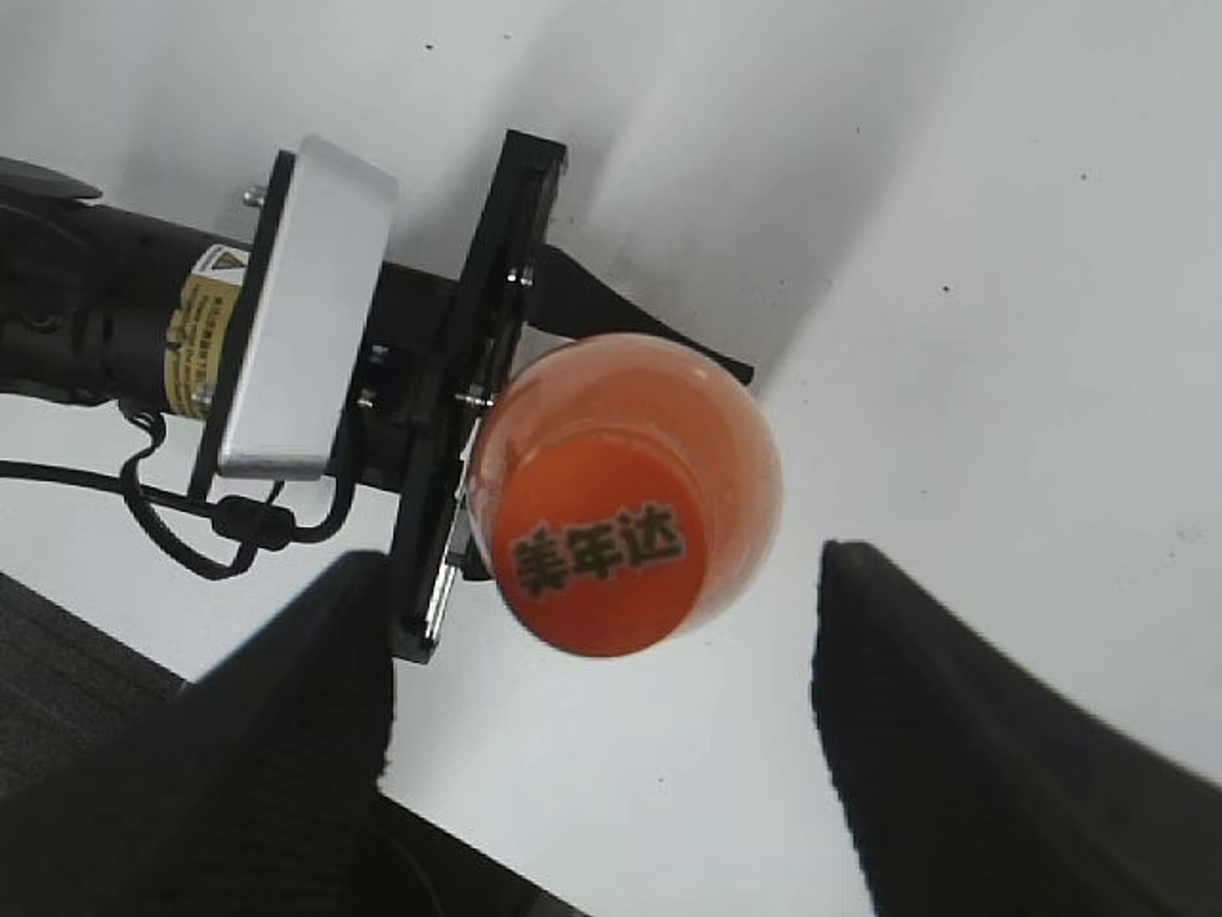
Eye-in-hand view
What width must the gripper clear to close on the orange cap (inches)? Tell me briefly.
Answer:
For the orange cap, the width is 1.1 in.
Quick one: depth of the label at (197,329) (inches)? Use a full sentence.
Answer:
The z-distance from the camera to the label at (197,329) is 10.1 in.
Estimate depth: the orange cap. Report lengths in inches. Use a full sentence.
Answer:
In this image, the depth of the orange cap is roughly 4.5 in.
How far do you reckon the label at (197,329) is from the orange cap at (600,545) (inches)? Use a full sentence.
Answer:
The segment joining the label at (197,329) and the orange cap at (600,545) has a length of 7.3 in.
